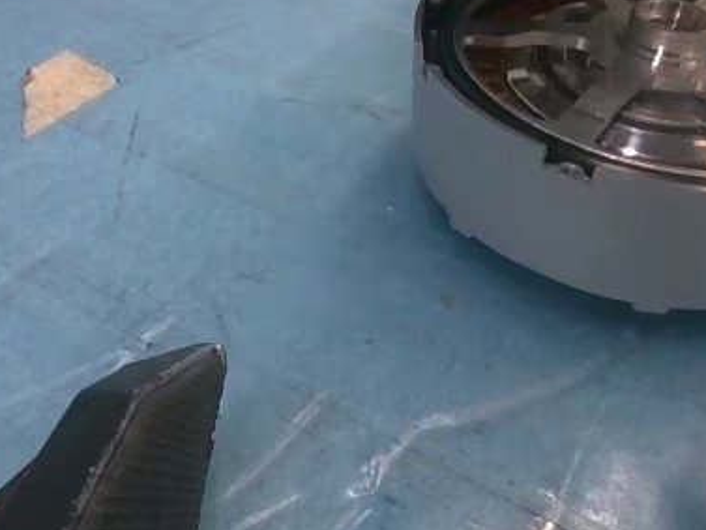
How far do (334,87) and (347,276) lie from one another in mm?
68

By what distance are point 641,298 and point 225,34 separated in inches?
5.51

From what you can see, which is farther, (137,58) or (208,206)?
(137,58)

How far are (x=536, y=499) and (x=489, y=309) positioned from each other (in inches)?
1.48

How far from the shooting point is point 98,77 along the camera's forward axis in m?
0.193

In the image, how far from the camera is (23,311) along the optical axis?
0.438 ft

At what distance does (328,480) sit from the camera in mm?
107

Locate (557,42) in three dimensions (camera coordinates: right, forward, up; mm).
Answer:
(38, 137, 41)

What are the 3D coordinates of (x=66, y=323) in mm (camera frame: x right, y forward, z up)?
(-50, 131, -10)

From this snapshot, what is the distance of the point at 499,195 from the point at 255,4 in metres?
0.131

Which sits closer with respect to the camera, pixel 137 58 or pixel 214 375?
pixel 214 375

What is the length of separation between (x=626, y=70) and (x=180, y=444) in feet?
0.317

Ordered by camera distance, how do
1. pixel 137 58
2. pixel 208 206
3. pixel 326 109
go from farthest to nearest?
pixel 137 58 > pixel 326 109 > pixel 208 206

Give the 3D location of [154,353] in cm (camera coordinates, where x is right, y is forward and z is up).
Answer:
(-3.3, 12.5, -1.5)

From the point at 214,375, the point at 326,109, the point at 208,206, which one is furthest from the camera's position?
the point at 326,109

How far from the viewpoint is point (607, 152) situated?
11.0 cm

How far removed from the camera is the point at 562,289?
0.442 feet

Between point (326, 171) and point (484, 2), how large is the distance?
0.047 meters

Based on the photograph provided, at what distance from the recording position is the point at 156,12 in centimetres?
21.9

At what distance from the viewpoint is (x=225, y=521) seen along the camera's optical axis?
10.2 centimetres

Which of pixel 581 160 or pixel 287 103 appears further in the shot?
pixel 287 103

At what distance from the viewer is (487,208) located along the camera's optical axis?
0.123m

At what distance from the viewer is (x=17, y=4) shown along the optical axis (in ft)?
0.735
